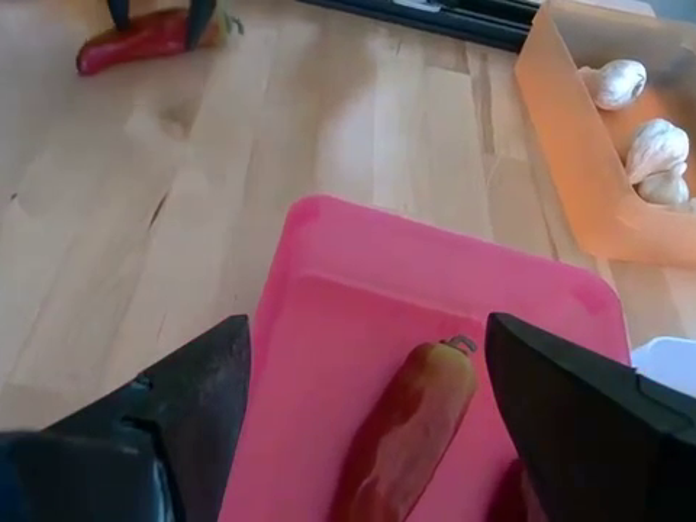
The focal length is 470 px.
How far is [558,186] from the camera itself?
40.2cm

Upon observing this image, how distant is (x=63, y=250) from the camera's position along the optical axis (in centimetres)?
27.0

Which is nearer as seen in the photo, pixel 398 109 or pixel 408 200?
pixel 408 200

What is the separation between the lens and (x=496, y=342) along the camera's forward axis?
10.2cm

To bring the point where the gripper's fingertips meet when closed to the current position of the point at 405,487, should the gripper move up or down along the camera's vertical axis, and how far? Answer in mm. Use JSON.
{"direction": "down", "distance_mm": 86}

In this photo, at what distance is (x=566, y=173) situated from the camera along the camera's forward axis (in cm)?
39.5

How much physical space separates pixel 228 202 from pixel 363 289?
0.357 ft

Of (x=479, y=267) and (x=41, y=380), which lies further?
(x=479, y=267)

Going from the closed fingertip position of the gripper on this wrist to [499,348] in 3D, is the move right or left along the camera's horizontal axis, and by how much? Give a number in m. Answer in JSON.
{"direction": "right", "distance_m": 0.028}

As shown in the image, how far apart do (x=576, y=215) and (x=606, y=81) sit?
0.171 metres

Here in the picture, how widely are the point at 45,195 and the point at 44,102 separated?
0.289 feet

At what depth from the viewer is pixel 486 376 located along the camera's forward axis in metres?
0.294

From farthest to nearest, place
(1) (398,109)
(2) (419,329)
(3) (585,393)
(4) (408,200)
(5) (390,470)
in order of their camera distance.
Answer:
(1) (398,109) → (4) (408,200) → (2) (419,329) → (5) (390,470) → (3) (585,393)

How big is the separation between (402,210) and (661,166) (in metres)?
0.233

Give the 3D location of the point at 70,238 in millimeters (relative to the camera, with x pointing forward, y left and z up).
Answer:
(275, 169, 14)

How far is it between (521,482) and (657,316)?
0.187m

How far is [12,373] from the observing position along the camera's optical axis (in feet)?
0.748

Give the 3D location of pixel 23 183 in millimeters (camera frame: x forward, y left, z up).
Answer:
(287, 207, 50)

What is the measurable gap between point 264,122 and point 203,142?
53 mm

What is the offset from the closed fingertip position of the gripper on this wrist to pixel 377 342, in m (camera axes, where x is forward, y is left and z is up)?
(0.178, -0.014, -0.031)

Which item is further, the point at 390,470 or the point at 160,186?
the point at 160,186

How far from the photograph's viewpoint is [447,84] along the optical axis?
45.1cm

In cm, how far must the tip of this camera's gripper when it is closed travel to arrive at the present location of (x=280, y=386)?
16.3

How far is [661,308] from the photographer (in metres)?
0.359

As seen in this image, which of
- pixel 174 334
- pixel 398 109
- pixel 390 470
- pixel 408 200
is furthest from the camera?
pixel 398 109

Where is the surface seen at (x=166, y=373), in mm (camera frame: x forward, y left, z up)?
(74, 29, -18)

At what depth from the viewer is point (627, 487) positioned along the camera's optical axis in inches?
2.61
